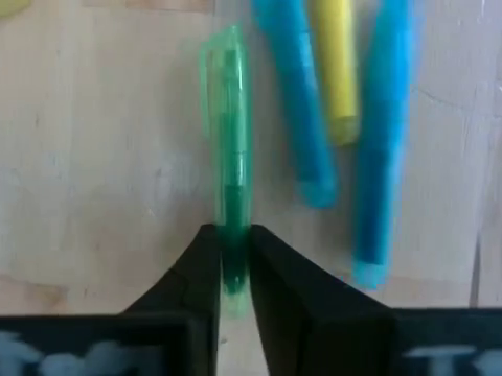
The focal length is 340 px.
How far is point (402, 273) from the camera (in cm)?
10.1
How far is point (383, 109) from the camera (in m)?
0.09
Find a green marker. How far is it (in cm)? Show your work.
Location: (224, 71)
Opposite edges: (222, 32), (237, 297)
Size in the image = √((237 - 222)² + (297 - 32)²) = 265 px
Actual size ≈ 7.9 cm
Distance = focal length · actual size / size in the image = 340 · 7.9 / 265 = 10.1 cm
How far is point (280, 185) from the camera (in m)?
0.10
